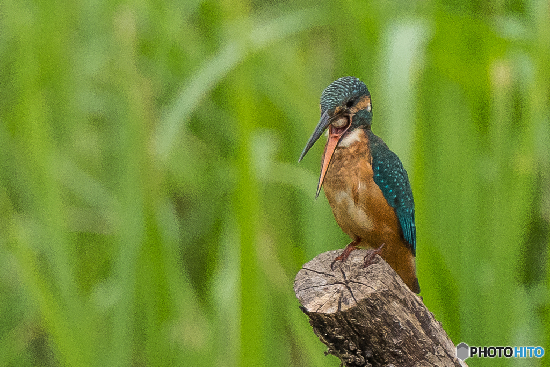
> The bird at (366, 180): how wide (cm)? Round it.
5 centimetres
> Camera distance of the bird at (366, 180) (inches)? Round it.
19 inches
